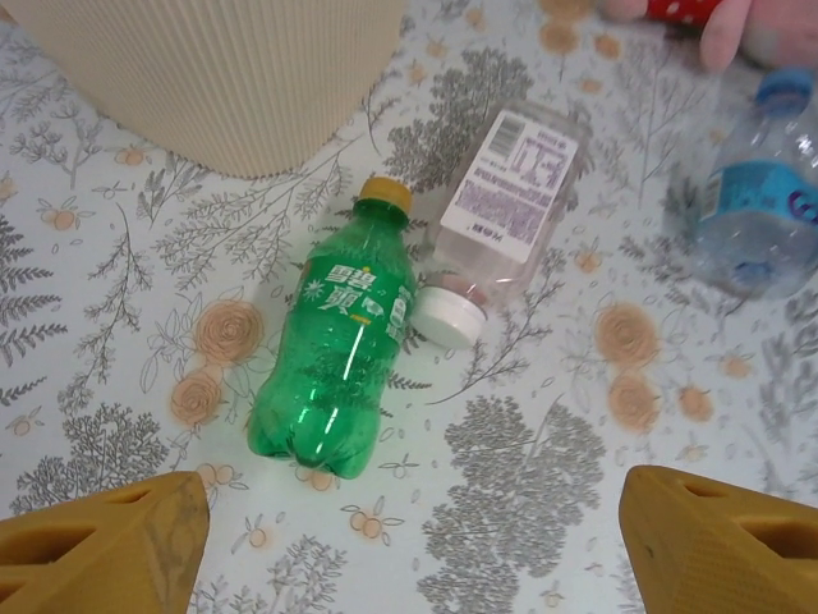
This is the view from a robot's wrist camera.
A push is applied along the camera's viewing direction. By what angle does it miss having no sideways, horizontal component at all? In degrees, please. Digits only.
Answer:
20
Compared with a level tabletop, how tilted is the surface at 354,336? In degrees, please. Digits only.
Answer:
18
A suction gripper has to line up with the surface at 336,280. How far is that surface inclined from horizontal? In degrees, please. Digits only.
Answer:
6
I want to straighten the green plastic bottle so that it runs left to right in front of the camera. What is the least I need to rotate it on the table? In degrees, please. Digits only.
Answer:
76
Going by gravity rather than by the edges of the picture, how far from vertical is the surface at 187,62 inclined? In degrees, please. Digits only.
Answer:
4
